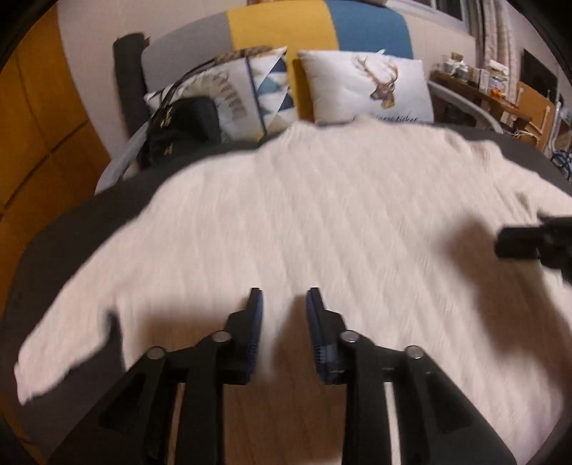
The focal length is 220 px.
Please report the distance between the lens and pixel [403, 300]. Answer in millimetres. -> 120 mm
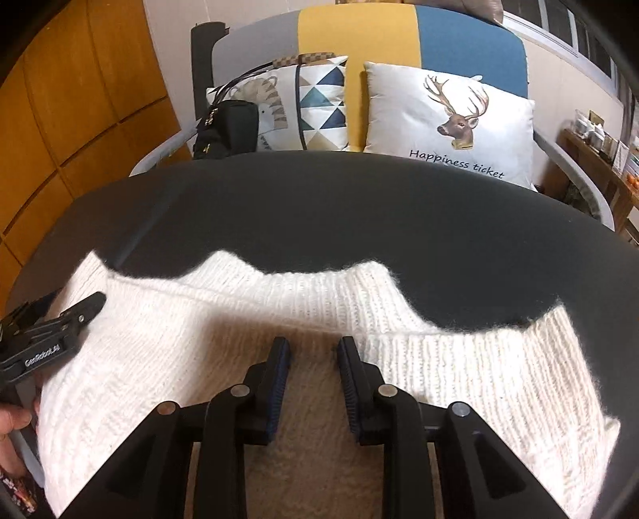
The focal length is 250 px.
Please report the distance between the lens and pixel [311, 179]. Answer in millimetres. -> 240 mm
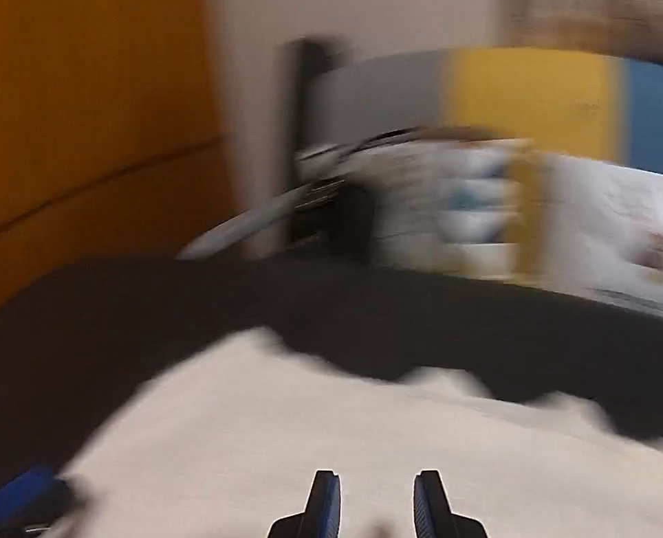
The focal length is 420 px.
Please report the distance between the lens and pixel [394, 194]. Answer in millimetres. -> 902 mm
